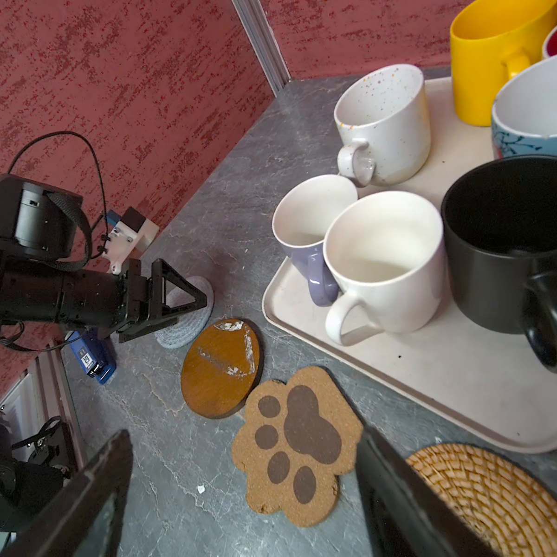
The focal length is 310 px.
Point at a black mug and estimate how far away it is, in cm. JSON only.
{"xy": [522, 241], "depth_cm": 25.8}
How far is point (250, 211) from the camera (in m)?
0.509
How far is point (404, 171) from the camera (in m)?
0.354
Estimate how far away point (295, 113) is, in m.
0.598
